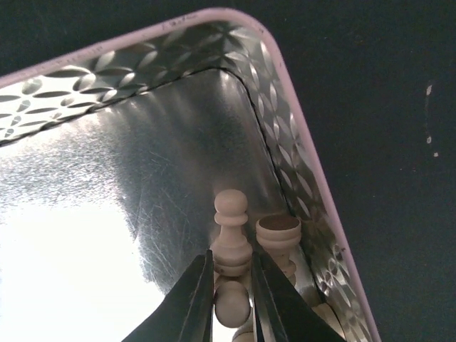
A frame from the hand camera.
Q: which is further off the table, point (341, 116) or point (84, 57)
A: point (84, 57)
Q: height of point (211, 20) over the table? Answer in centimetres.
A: 4.8 cm
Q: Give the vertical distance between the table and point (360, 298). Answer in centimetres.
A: 4.9 cm
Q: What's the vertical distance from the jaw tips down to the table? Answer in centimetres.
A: 1.8 cm
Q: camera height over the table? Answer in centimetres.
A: 11.0 cm
